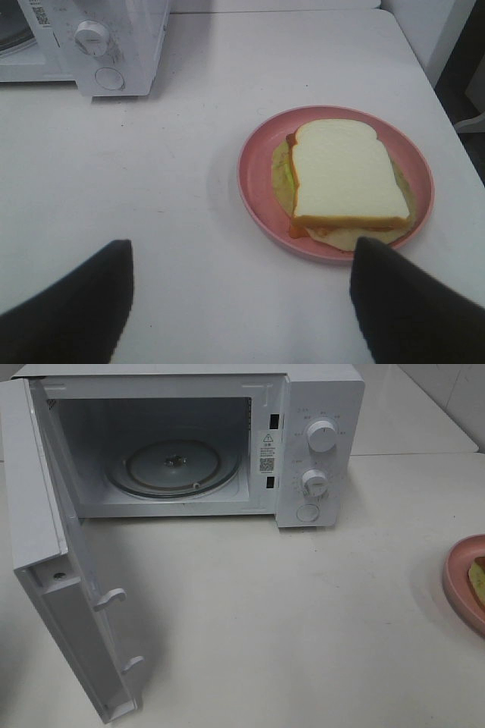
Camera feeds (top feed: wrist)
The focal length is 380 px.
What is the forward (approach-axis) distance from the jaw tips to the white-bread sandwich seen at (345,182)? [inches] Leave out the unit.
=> 9.2
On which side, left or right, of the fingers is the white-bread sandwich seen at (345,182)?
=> right
